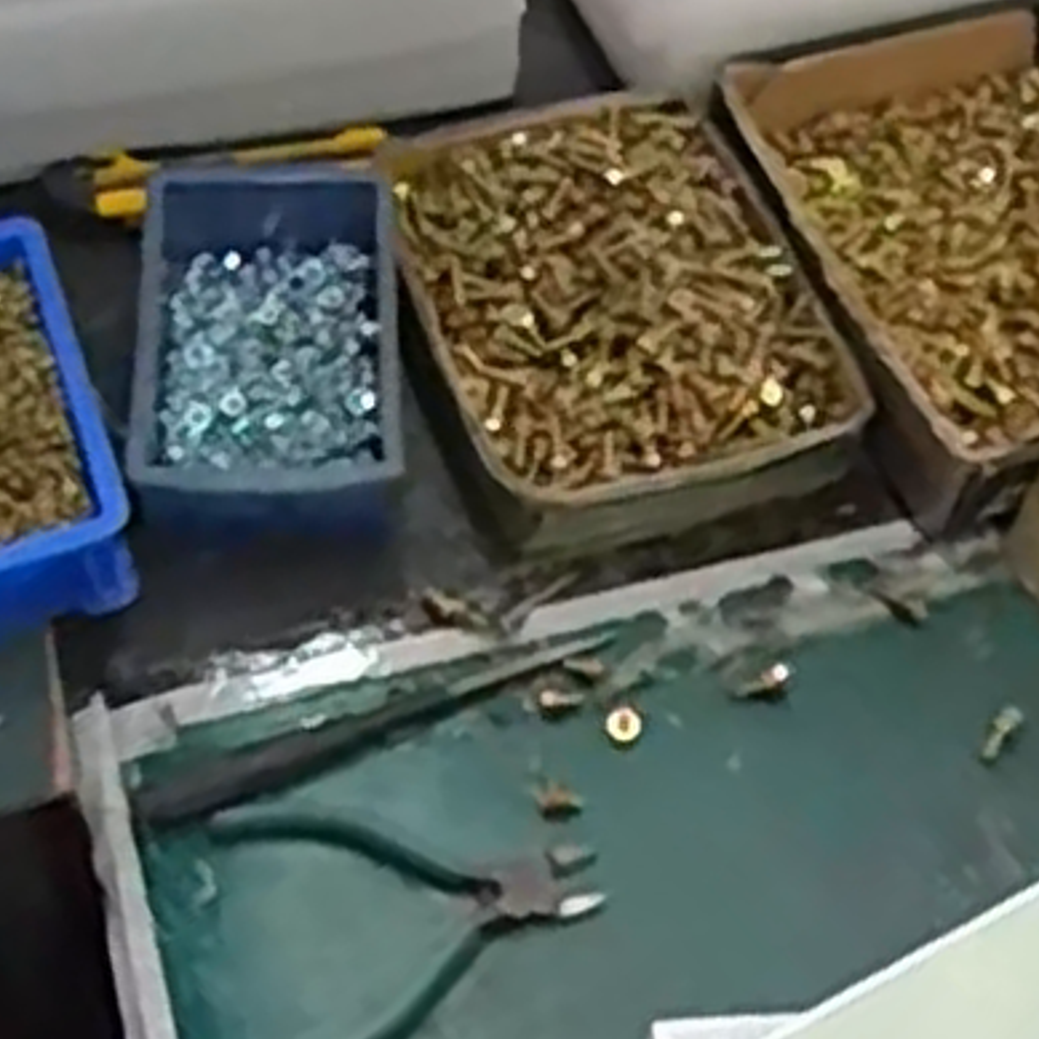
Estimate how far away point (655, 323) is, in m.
0.637
